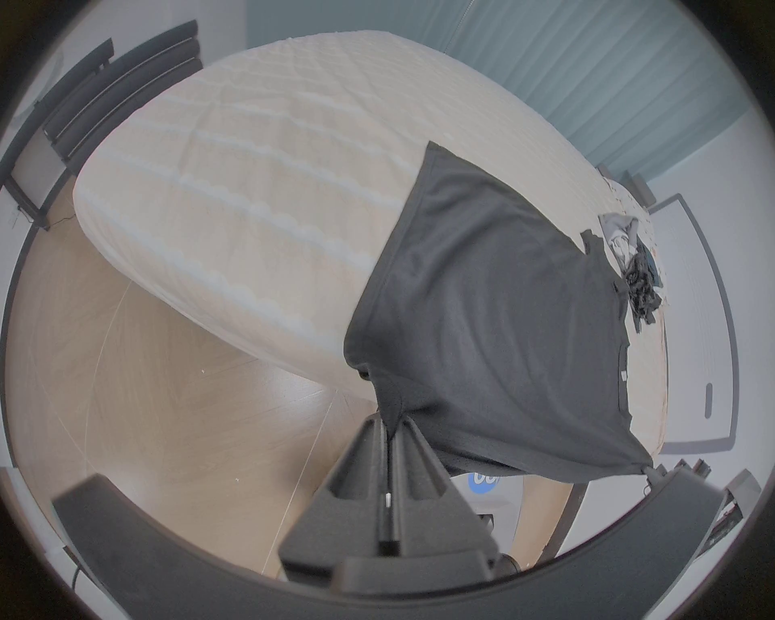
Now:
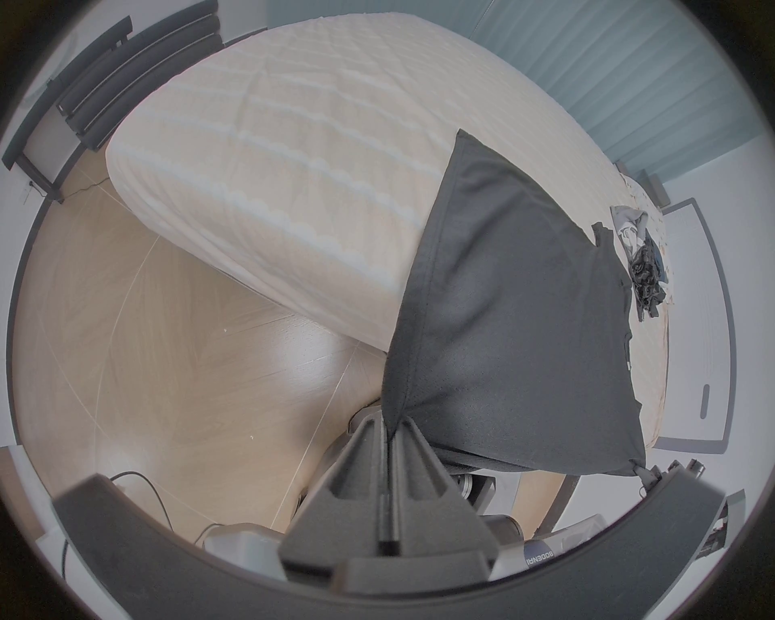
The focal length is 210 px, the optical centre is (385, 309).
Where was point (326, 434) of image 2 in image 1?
[313, 475]
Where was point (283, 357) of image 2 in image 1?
[262, 398]
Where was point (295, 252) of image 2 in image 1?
[237, 317]
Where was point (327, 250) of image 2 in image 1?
[268, 315]
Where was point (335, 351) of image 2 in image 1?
[317, 390]
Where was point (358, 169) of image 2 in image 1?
[304, 210]
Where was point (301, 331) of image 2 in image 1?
[280, 370]
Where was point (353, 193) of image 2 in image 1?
[297, 242]
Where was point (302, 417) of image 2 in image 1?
[286, 459]
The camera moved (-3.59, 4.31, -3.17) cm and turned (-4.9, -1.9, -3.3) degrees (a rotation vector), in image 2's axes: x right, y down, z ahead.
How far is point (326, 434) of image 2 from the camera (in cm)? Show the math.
Match in image 1: (313, 475)
Lens distortion: too large to triangulate
Depth by eye ≈ 55.6 cm
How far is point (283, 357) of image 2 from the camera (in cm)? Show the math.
Match in image 1: (262, 398)
Lens distortion: too large to triangulate
Depth by eye ≈ 55.8 cm
